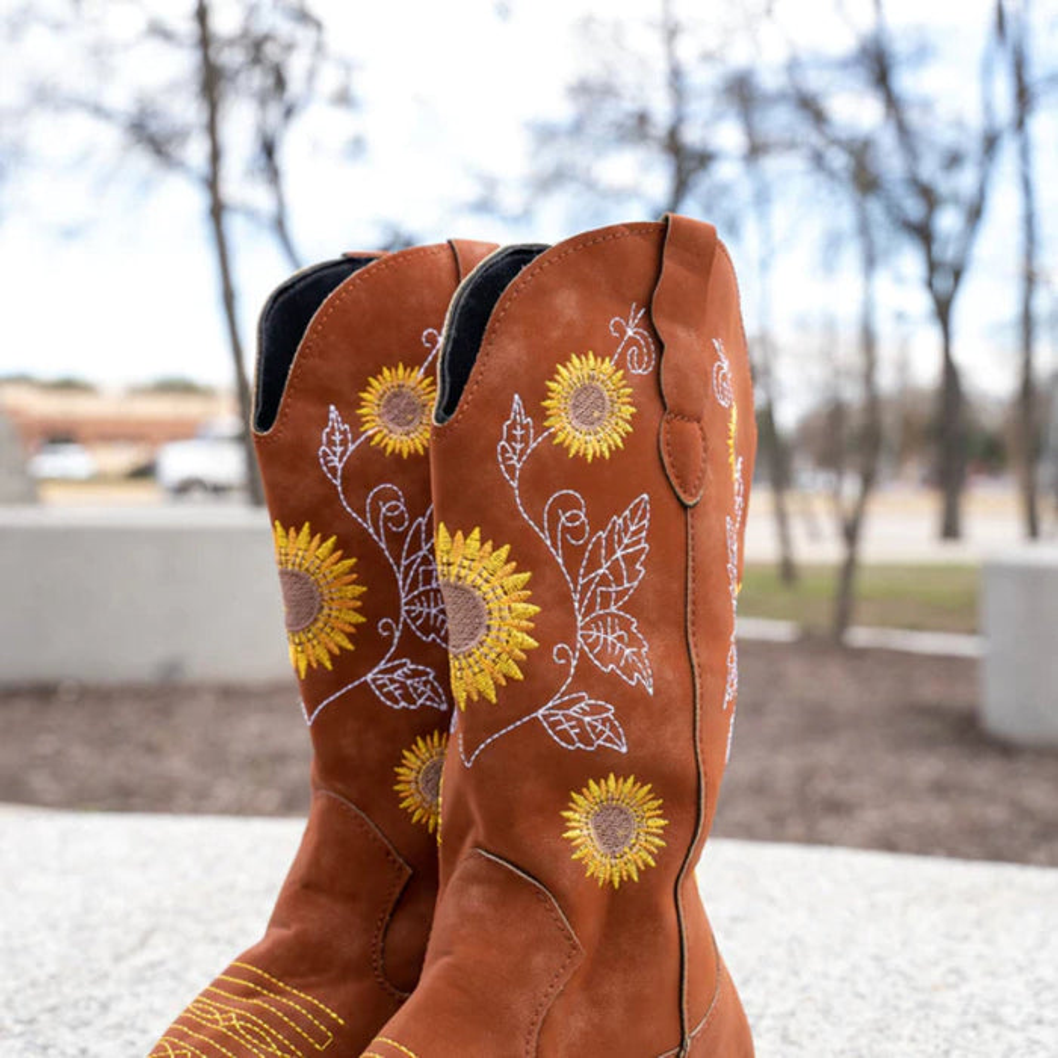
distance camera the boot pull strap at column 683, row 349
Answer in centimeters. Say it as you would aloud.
seventy centimetres
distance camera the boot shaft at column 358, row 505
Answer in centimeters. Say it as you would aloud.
seventy-five centimetres
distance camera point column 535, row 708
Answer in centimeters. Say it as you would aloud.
sixty-eight centimetres
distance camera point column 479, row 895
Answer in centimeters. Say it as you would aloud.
sixty-eight centimetres
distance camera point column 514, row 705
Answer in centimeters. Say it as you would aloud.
sixty-eight centimetres
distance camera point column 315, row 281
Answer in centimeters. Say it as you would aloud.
seventy-seven centimetres
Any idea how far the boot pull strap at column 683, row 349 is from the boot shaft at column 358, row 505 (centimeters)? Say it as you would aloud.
fifteen centimetres
